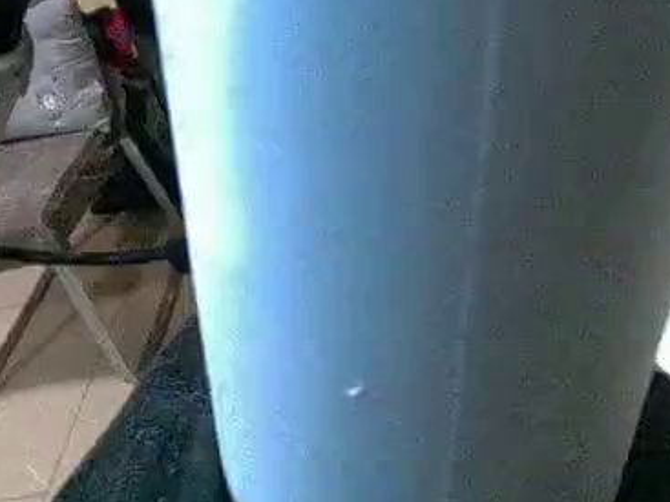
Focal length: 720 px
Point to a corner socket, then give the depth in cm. no corner socket visible
